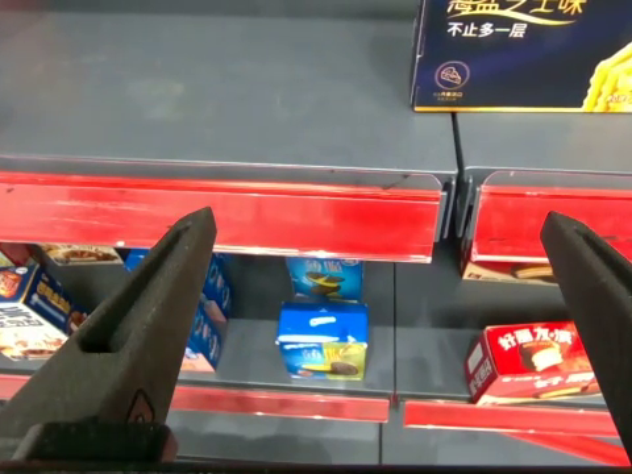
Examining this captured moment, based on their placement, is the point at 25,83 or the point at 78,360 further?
the point at 25,83

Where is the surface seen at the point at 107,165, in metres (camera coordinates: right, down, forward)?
(-0.104, -0.036, 0.224)

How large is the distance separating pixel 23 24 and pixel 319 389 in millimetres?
470

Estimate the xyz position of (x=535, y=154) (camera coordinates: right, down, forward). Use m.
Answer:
(0.109, -0.041, 0.204)

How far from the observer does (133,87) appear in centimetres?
25.8

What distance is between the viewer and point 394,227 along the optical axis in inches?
8.46

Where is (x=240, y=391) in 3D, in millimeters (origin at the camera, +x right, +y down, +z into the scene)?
(-97, 201, 566)

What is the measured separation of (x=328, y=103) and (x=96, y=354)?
193 millimetres

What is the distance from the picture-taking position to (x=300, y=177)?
212 mm

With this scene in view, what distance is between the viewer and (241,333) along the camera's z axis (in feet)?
1.972

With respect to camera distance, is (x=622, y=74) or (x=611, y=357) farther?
(x=622, y=74)

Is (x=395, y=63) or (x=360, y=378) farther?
(x=360, y=378)

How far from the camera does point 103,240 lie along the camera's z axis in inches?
9.57

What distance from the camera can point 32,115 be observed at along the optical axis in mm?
249

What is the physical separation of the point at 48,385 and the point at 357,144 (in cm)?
17.5

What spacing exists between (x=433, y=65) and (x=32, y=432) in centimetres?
20.6

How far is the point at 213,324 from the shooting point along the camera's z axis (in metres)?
0.555

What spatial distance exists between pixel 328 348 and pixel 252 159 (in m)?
0.304

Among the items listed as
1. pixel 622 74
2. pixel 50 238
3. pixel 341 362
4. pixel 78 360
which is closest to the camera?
pixel 78 360

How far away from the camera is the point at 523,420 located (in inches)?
20.60

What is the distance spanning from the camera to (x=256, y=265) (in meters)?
0.653

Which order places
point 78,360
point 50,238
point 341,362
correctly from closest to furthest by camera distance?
1. point 78,360
2. point 50,238
3. point 341,362
